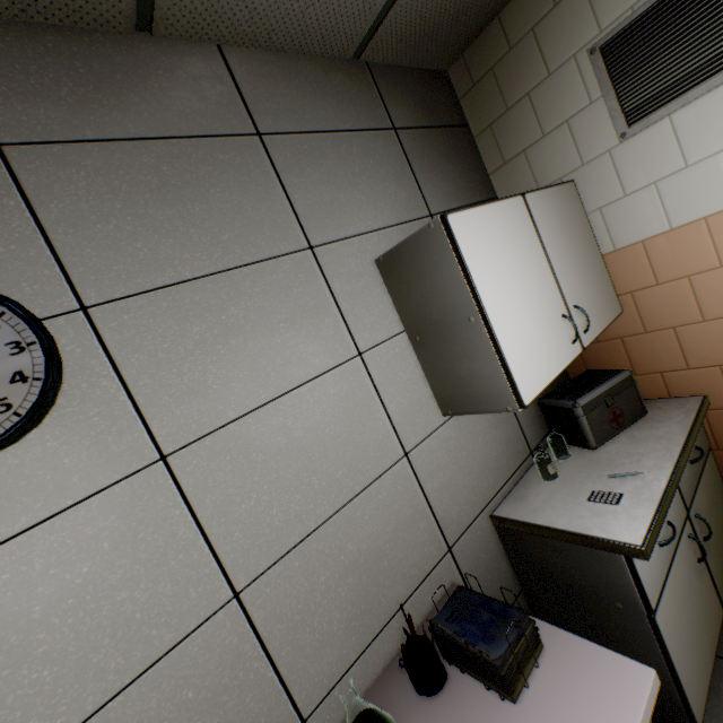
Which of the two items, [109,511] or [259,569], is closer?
[109,511]

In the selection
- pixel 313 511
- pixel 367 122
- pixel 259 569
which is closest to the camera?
pixel 259 569

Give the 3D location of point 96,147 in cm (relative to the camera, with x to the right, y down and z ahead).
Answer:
(-82, -67, 112)

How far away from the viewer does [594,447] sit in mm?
1897

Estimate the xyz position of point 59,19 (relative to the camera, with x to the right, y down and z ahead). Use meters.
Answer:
(-0.93, -1.05, 1.11)

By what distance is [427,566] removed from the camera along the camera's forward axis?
1.55 meters

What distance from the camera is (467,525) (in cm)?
172

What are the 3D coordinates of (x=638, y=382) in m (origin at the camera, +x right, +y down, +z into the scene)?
(1.68, 0.13, 2.19)

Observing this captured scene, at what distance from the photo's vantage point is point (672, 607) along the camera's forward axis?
1438 millimetres

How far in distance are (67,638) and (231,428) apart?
2.08ft

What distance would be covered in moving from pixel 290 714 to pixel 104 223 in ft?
5.41

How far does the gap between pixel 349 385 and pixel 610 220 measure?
173 centimetres

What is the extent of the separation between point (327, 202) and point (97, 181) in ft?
2.71

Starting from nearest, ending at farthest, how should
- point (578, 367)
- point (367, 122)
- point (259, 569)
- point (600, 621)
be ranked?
1. point (259, 569)
2. point (600, 621)
3. point (367, 122)
4. point (578, 367)

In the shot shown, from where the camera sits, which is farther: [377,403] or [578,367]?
[578,367]

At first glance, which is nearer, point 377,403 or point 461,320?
point 461,320

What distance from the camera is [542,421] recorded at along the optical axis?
87.4 inches

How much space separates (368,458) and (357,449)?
67 mm

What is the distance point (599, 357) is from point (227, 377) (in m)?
2.24

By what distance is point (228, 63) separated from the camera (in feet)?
4.70

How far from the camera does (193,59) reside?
4.44ft

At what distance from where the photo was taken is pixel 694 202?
67.6 inches

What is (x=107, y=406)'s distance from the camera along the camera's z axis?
1.03 metres
